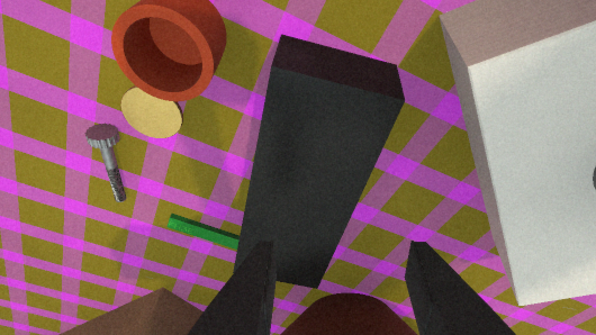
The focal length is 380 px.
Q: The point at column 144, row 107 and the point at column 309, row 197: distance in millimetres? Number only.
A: 74
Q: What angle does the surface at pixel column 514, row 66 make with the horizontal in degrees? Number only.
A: 0
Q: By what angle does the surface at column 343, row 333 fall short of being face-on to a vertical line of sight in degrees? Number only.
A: 56
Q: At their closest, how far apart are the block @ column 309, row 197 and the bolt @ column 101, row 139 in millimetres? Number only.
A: 56
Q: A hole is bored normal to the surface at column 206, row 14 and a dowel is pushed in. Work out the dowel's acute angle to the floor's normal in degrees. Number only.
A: 87
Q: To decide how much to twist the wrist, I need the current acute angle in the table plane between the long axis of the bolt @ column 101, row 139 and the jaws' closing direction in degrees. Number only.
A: 83
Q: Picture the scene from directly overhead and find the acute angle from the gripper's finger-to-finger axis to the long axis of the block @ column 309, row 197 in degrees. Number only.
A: 76
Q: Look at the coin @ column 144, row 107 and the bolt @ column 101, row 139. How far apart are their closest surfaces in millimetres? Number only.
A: 5
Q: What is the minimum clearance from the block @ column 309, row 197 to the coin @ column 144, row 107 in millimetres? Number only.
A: 32
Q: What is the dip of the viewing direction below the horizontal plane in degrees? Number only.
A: 50
